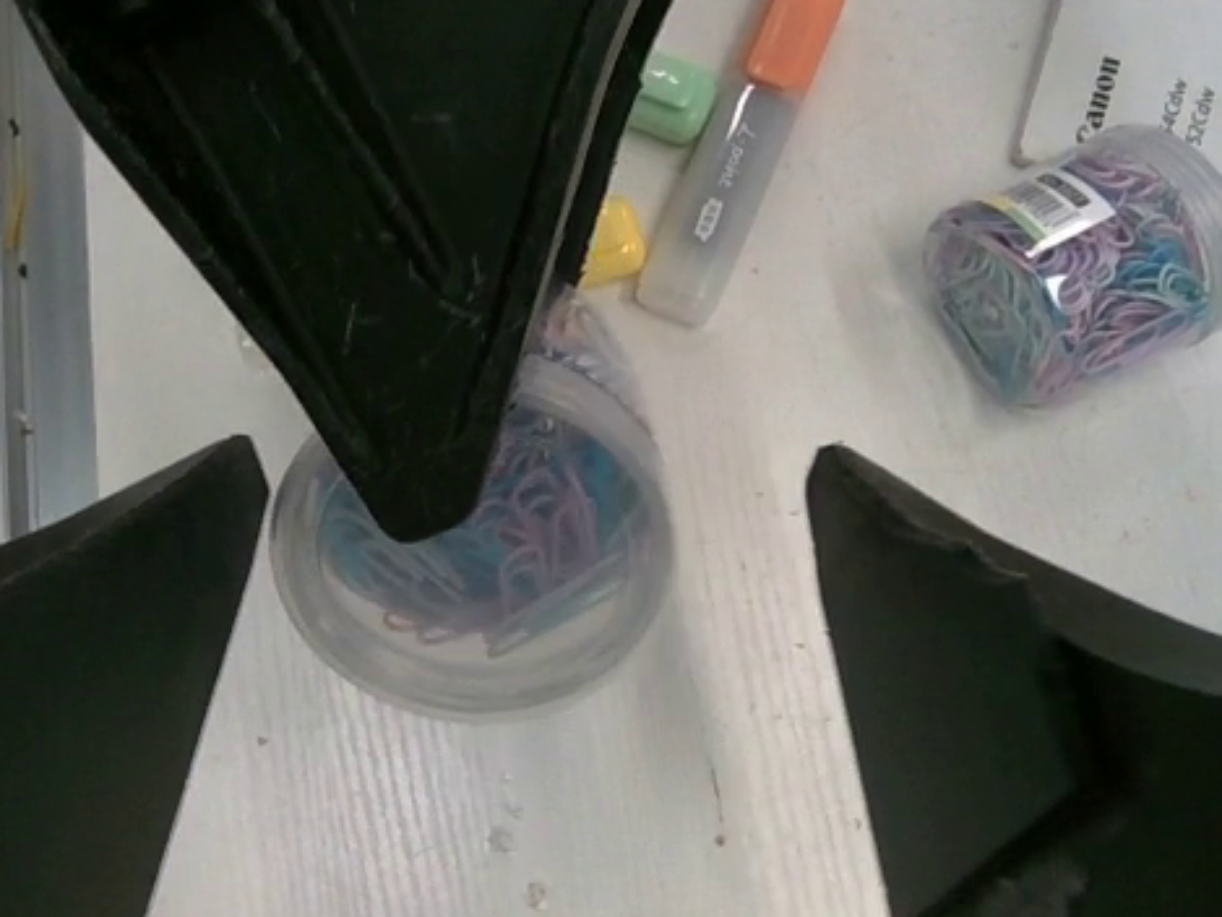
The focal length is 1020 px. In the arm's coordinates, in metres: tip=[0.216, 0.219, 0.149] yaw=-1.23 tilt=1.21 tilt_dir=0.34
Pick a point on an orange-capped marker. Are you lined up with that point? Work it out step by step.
Orange-capped marker: pixel (746, 144)
Going straight down, the gripper lands at: (533, 470)
Error right in the picture ~ 0.053 m
Error up in the picture ~ 0.119 m
Picture right, in the arm's axes = (cos(yaw), sin(yaw)) = (cos(-1.23), sin(-1.23)) = (0.334, -0.942)
Picture up, in the arm's axes = (-sin(yaw), cos(yaw)) = (0.942, 0.334)
Move = error right * picture right + error up * picture up = 0.053 * (0.334, -0.942) + 0.119 * (0.942, 0.334) = (0.130, -0.010) m
Goal = tip + move = (0.216, 0.219) + (0.130, -0.010) = (0.346, 0.209) m
Distance to move = sqrt(0.130**2 + (-0.010)**2) = 0.130 m
Lined up (within 0.02 m)? 0.130 >= 0.02, so no
